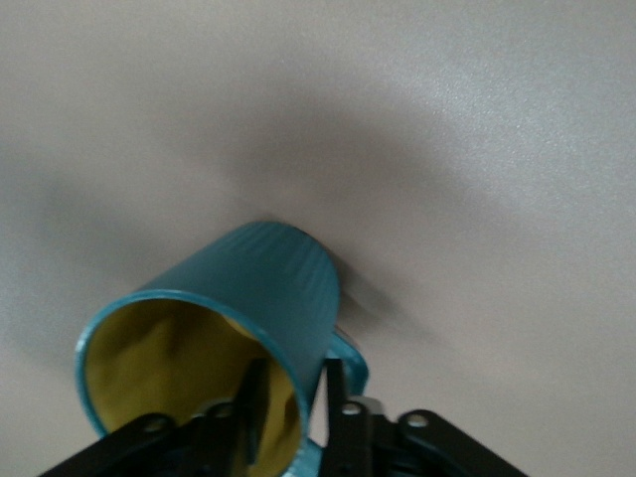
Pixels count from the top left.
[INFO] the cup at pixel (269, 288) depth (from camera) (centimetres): 12.3
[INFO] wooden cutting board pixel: not in view
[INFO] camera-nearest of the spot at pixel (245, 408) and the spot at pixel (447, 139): spot at pixel (245, 408)
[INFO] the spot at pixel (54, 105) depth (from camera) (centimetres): 19.3
